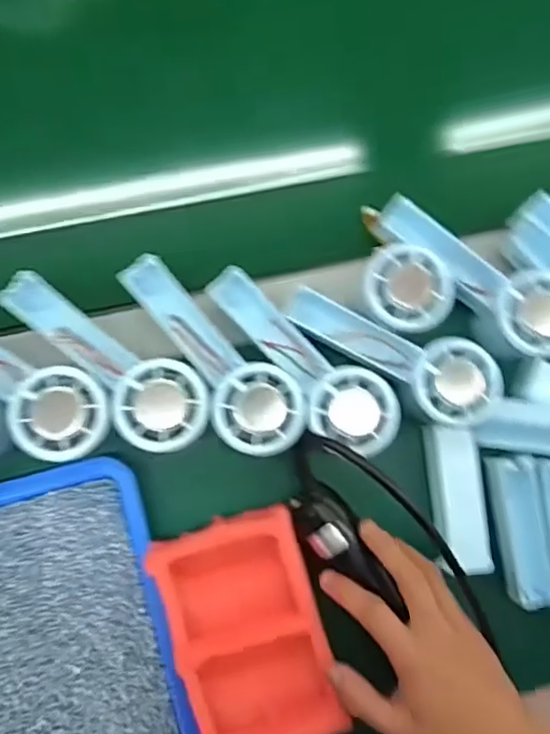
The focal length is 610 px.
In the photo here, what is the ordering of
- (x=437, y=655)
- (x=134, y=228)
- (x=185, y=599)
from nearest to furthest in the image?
(x=437, y=655), (x=185, y=599), (x=134, y=228)

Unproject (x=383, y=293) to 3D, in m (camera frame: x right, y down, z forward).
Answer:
(0.071, -0.048, 0.397)

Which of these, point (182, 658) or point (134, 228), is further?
point (134, 228)

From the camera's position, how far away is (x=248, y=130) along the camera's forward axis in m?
0.894

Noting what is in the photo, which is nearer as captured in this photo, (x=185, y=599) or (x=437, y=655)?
(x=437, y=655)

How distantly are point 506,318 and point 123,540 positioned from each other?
0.297 meters

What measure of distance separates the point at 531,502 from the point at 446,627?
10.8 centimetres

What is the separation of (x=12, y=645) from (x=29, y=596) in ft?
0.103

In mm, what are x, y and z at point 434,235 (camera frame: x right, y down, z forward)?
(112, -92, 422)

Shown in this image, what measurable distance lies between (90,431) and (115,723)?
19.5cm

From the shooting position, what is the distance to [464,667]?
370 millimetres

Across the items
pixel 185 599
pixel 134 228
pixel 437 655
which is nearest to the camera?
pixel 437 655

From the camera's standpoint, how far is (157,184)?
87.6 centimetres

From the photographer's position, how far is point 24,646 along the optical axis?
1.348 ft

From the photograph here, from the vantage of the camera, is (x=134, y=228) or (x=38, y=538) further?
(x=134, y=228)

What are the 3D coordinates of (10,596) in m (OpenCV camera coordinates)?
(-0.174, 0.152, 0.415)

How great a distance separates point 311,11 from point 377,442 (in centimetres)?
67.8

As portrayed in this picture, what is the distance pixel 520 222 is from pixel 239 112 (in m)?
0.563

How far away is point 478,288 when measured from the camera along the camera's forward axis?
1.385 feet

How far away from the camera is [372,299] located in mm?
397

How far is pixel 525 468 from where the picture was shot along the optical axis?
0.419 m

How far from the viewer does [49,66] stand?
777mm

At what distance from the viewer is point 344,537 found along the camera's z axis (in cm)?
40.1
